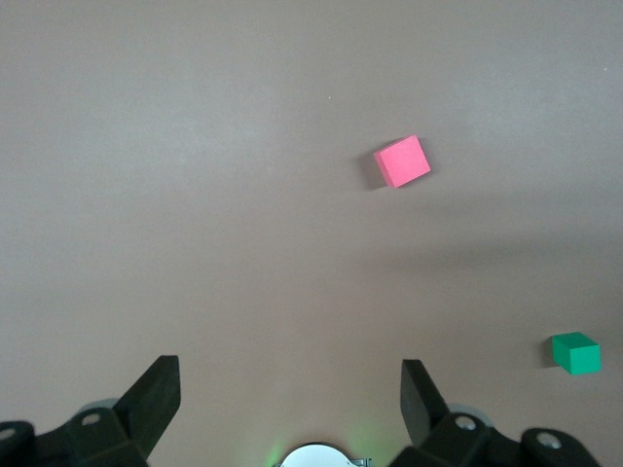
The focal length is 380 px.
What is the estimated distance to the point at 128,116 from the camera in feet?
1.999

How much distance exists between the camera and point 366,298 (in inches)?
26.27

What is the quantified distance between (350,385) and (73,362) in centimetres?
52.1

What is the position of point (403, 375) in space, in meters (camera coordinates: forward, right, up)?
(0.152, 0.036, -0.056)

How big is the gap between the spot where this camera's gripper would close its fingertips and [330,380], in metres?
0.575

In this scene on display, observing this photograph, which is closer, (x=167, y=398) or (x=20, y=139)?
(x=167, y=398)

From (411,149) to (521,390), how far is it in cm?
50.4

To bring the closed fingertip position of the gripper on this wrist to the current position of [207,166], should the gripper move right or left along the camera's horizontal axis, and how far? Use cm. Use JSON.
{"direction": "left", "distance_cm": 16.6}

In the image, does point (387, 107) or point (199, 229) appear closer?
point (387, 107)

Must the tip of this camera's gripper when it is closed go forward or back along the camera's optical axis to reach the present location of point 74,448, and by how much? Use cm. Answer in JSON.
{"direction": "back", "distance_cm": 7.1}

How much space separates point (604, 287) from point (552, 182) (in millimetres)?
217

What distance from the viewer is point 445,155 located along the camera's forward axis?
615 mm

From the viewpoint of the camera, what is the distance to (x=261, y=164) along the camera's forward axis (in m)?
0.623

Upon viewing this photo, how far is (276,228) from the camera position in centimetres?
64.4

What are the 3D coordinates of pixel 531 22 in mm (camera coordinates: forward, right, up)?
(574, 332, 330)

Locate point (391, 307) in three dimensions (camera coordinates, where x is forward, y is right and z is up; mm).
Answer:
(670, 137, -125)

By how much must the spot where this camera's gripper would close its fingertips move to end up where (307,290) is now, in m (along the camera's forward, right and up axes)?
(0.501, -0.003, -0.031)

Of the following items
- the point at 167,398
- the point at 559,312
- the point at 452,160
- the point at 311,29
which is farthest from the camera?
the point at 559,312

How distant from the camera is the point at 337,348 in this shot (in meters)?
0.688

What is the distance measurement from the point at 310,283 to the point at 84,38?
534 mm

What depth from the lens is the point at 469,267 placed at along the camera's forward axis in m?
0.654

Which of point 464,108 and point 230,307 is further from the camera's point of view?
point 230,307

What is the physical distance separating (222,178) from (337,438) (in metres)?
0.534

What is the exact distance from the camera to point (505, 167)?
24.34 inches

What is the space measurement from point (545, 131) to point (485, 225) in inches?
6.91

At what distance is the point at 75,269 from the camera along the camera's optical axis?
2.175 feet

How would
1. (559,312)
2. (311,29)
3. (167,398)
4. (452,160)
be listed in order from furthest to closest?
(559,312) → (452,160) → (311,29) → (167,398)
